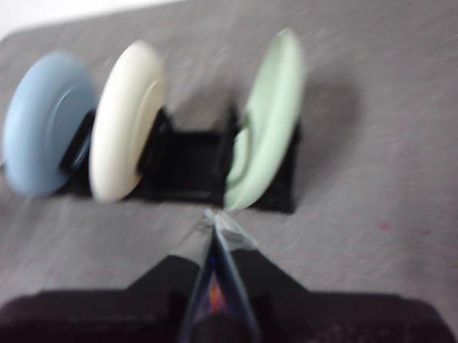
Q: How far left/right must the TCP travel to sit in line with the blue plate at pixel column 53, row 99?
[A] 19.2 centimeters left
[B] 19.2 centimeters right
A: A
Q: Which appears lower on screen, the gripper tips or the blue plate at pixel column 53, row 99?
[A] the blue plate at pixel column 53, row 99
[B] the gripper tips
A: B
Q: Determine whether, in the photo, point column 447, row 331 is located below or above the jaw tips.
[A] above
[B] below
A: B
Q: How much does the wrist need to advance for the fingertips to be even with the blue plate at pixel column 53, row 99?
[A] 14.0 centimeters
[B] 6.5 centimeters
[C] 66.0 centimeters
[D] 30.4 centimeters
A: D
